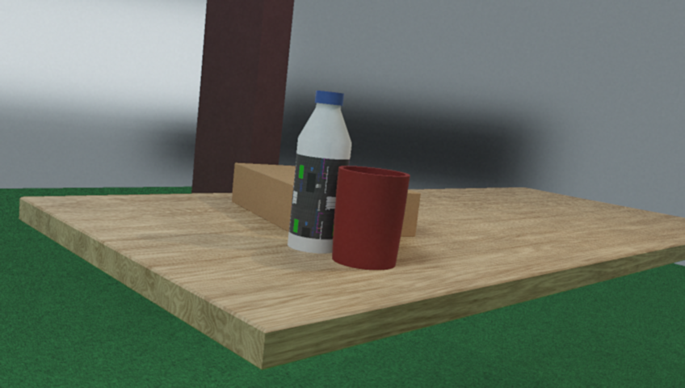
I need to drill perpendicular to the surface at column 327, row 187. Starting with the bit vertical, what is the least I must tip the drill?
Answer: 90 deg
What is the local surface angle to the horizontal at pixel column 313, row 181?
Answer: 90 deg
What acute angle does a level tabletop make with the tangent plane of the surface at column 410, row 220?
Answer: 90 deg
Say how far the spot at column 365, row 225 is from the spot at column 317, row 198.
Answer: 72 mm
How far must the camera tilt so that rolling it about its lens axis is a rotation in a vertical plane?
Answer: 8 deg
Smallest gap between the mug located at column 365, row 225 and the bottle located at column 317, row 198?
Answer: 4 mm
